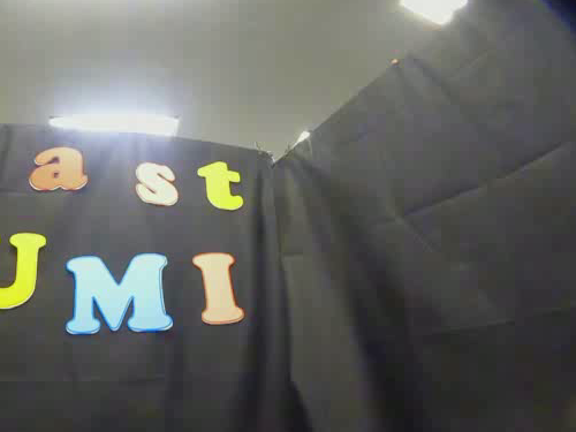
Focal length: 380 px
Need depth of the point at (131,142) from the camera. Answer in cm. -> Roughly 168.2 cm
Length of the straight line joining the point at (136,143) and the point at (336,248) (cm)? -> Roughly 106.5 cm
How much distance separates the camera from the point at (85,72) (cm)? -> Roughly 275.0 cm
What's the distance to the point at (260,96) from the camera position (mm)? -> Roughly 3385 mm
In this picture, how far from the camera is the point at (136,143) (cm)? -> Roughly 168.9 cm
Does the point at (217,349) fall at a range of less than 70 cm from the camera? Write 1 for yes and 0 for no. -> 0
